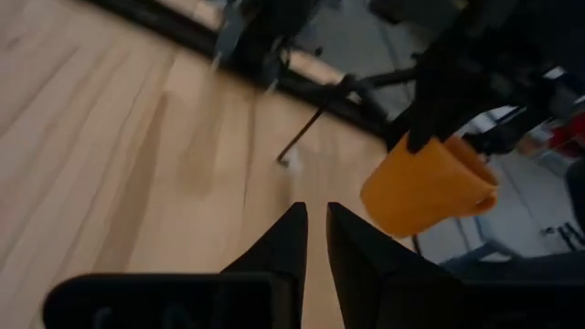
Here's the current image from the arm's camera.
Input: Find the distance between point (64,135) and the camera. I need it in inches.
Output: Depth: 12.5 in.
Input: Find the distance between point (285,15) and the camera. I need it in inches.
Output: Depth: 17.5 in.
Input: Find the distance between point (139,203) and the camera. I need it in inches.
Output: Depth: 12.6 in.
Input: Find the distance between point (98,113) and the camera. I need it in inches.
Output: Depth: 13.8 in.
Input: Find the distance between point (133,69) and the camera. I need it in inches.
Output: Depth: 16.3 in.
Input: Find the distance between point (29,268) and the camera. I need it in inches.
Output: Depth: 9.6 in.
